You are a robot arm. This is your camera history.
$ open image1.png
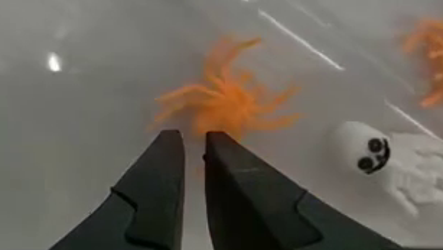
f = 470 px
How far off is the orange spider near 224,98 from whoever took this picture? 116 mm
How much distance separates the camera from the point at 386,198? 128 mm
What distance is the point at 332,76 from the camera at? 119 mm
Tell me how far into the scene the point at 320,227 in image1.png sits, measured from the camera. 68 mm
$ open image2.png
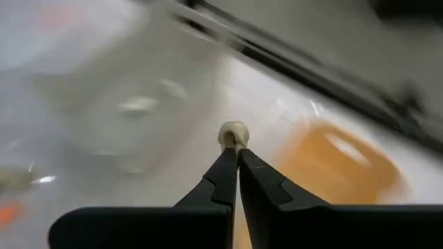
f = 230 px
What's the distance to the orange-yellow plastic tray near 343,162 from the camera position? 239 mm
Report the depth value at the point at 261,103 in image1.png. 118 mm
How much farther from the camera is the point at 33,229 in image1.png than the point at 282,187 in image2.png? 47 mm
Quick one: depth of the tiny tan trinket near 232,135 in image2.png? 111 mm
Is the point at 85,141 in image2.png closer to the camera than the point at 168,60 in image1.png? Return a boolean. false
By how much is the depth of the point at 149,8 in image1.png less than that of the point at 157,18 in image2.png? 190 mm
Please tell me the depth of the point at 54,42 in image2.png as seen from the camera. 342 mm
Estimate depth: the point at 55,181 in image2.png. 238 mm
